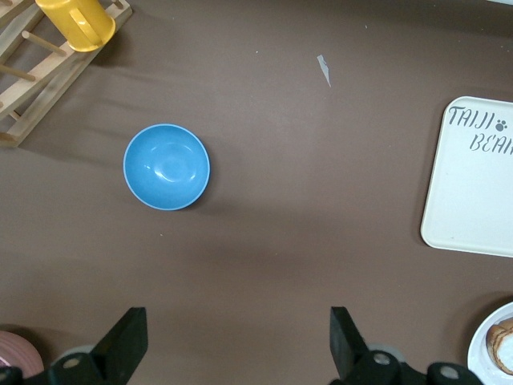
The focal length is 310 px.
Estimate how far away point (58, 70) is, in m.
0.47
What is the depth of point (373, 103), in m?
0.53
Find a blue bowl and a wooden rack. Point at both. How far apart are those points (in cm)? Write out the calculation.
Blue bowl: at (167, 167), depth: about 52.5 cm
Wooden rack: at (32, 88), depth: about 45.2 cm
Gap in the image plane: about 20.9 cm
Depth gap = 52.5 - 45.2 = 7.3 cm
Distance = sqrt(gap in the image plane^2 + depth gap^2) = sqrt(20.9^2 + 7.3^2) = 22.1 cm
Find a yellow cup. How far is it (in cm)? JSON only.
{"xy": [76, 22], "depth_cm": 40.7}
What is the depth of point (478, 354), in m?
0.57
